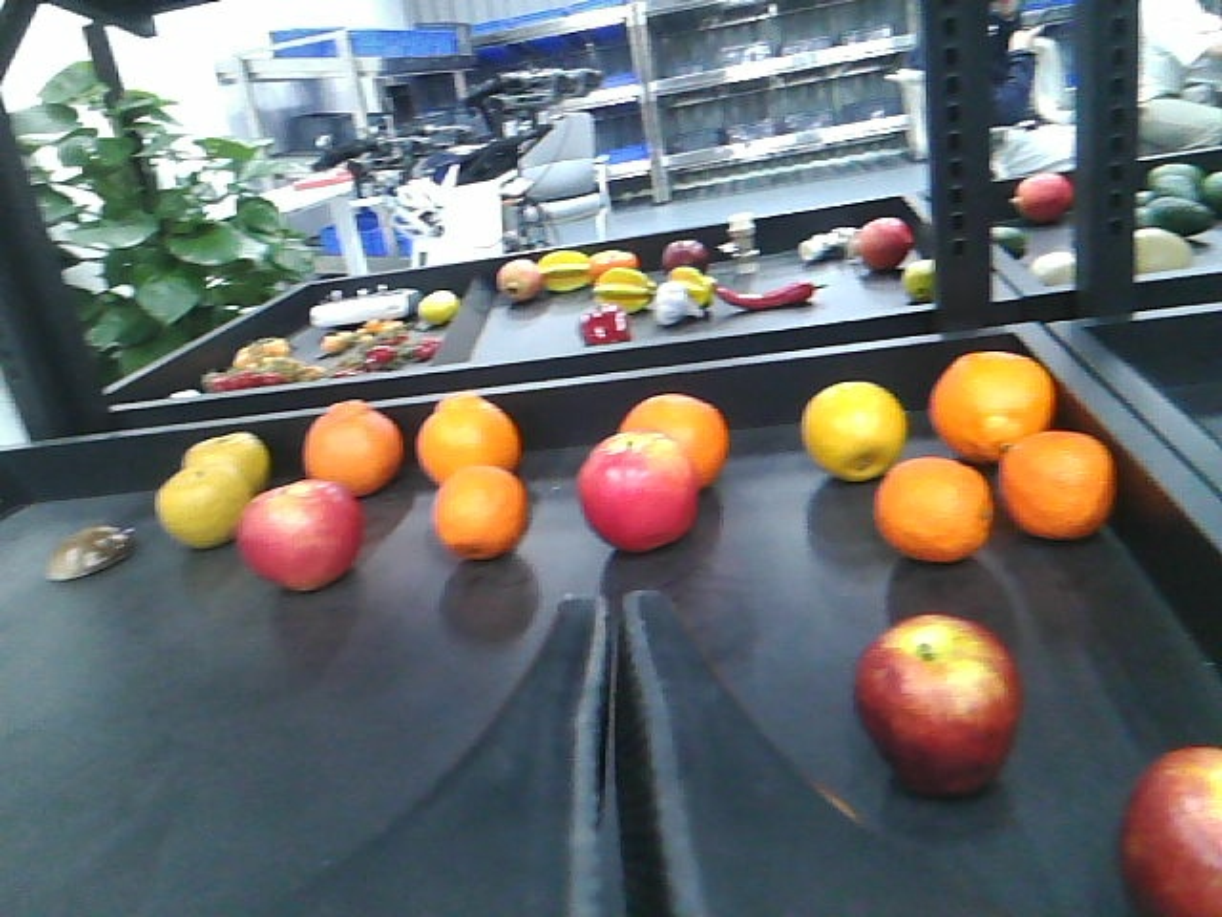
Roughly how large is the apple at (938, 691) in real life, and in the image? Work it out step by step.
Physical size ~ 8.4 cm
Endpoints: (938, 614), (938, 795)
Apparent size = 795 - 614 = 181 px
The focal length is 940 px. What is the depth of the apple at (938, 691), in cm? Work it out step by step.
Distance = focal length * physical size / apparent size = 940 * 8.4 / 181 = 43.6 cm
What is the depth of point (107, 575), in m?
0.877
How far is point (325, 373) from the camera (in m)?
1.358
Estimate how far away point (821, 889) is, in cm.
6.1
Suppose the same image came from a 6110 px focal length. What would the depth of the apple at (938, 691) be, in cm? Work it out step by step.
Distance = focal length * physical size / apparent size = 6110 * 8.4 / 181 = 283.6 cm
